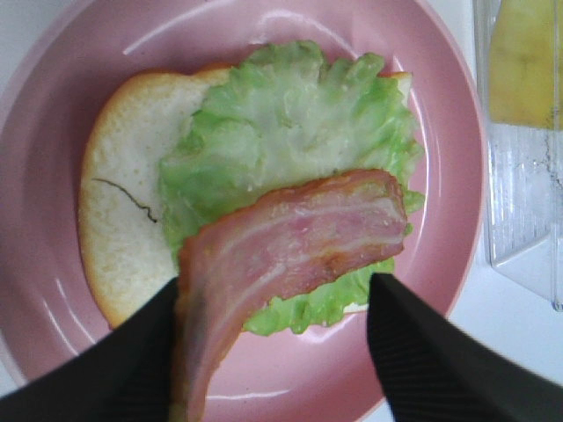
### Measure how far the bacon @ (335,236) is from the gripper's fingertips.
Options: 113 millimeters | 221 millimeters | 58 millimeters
58 millimeters

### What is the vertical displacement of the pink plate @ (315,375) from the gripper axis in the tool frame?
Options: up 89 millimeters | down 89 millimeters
down 89 millimeters

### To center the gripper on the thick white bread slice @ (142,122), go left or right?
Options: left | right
left

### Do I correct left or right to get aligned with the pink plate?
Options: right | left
right

